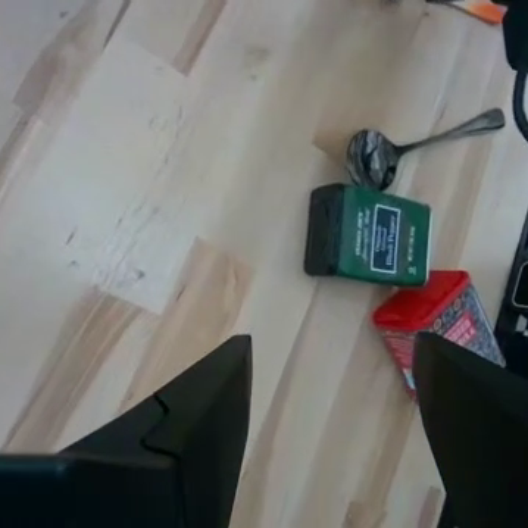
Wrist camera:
### Move the jaws to point at the spoon @ (374, 155): how far each way? Use centimetres. Return JSON. Count right and up as positive.
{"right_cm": 4.4, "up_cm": 1.8}

### The red-lidded spice tin @ (440, 309) within 10 cm of the fingers' ends? Return JSON.
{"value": false}

### How far must the jaws travel forward to reach the level of the spoon @ (374, 155)? Use centimetres. Return JSON.
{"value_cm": 23.1}

